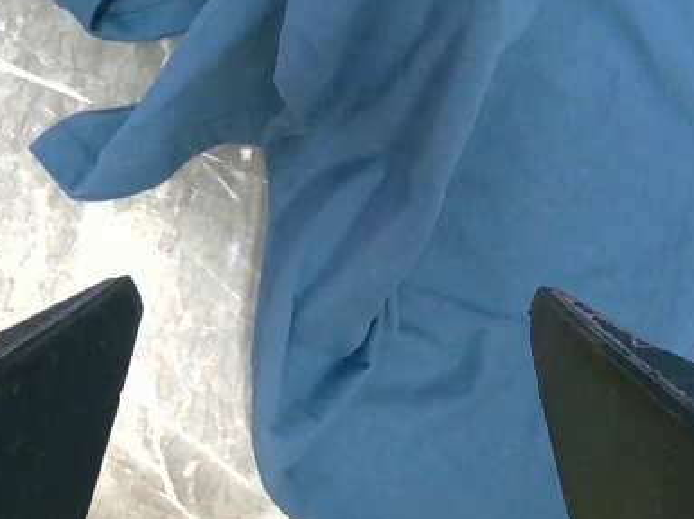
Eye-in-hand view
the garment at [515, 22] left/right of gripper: Right.
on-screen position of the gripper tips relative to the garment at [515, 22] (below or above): Below.
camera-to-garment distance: 0.253 m.
